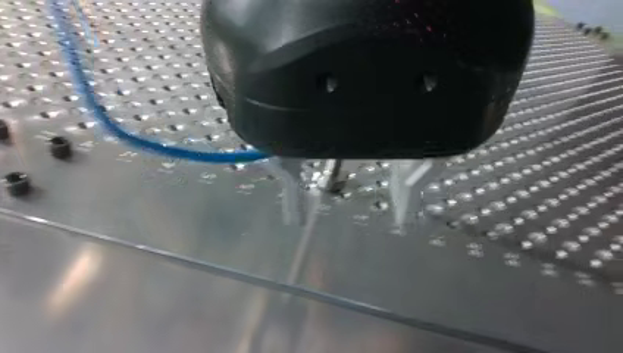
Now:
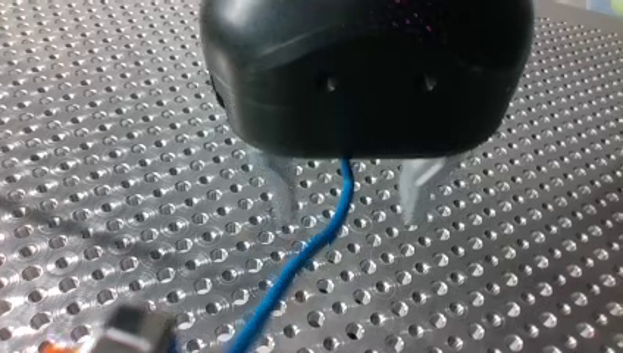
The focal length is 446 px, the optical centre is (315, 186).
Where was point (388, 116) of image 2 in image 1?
on the gripper
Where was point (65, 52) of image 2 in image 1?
out of view
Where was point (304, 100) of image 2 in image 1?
on the gripper
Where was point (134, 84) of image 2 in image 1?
out of view
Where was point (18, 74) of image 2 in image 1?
out of view
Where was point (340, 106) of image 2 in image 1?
on the gripper
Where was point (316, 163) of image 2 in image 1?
hidden
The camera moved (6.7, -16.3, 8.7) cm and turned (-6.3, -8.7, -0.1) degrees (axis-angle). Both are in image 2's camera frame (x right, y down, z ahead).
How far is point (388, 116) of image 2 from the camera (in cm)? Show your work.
Same point in image 1: it moves with the camera, so can't triangulate
Estimated depth ≈ 8.6 cm
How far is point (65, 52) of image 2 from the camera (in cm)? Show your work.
Same point in image 1: out of view, so can't triangulate
Estimated depth ≈ 35.6 cm
